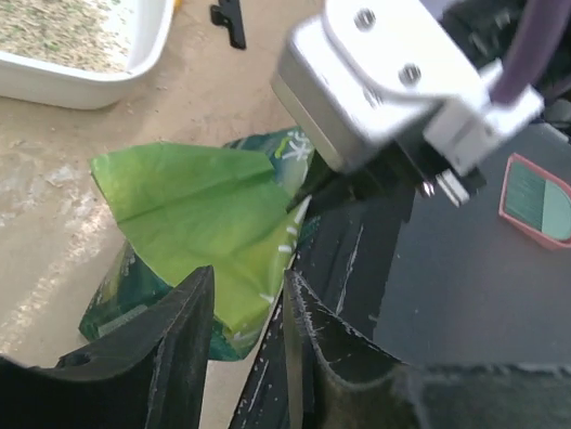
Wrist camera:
sensor-to-spot at (328, 269) distance ... 46.8 centimeters
sensor-to-spot at (15, 88) distance ... 36.0 centimeters
which farther the spot at (547, 117) vs the spot at (531, 51) ... the spot at (547, 117)
